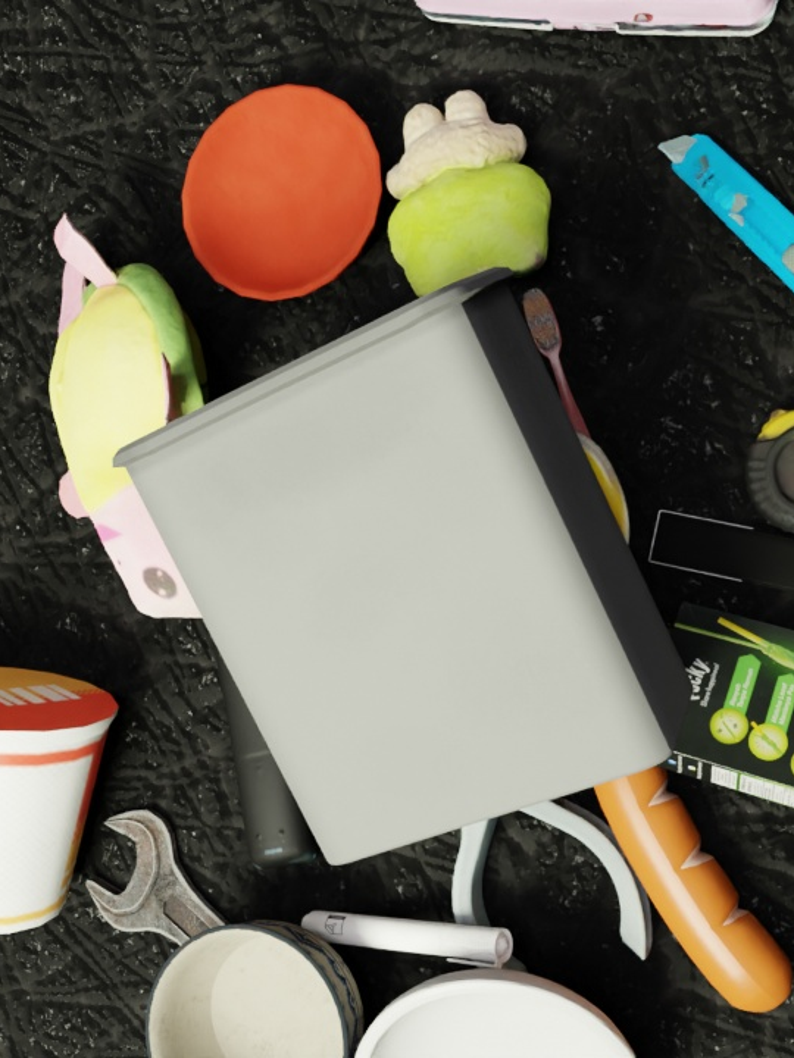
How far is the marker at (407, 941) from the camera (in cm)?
71.8
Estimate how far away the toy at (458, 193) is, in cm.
73.3
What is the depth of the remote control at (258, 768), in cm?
76.8
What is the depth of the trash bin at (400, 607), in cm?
62.8
